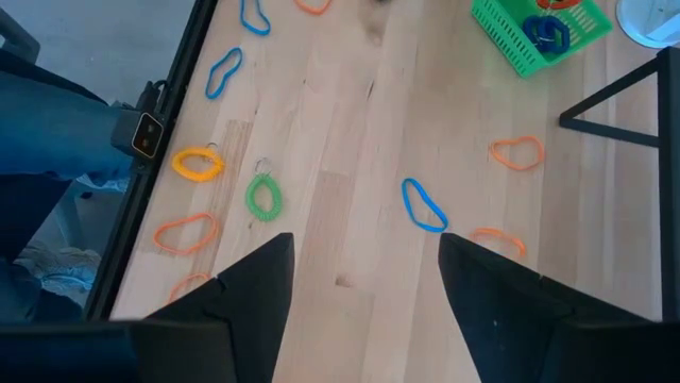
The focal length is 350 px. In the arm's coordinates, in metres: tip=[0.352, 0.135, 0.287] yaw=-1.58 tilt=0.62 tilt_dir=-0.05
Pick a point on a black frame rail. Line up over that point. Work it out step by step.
Black frame rail: at (664, 64)
Spot straight below the gripper: (340, 272)
Error right in the picture ≈ 0.290 m
Error up in the picture ≈ 0.182 m
Picture right, in the arm's axes = (cos(yaw), sin(yaw)) = (cos(-1.58), sin(-1.58)) = (-0.009, -1.000)
Picture up, in the arm's axes = (-sin(yaw), cos(yaw)) = (1.000, -0.009)
Move = error right × picture right + error up × picture up = 0.290 × (-0.009, -1.000) + 0.182 × (1.000, -0.009) = (0.179, -0.292) m
Goal = tip + move = (0.352, 0.135) + (0.179, -0.292) = (0.531, -0.157) m
Length of the move = √(0.179² + (-0.292)²) = 0.342 m
Already lined up (within 0.02 m)? 0.342 ≥ 0.02, so no
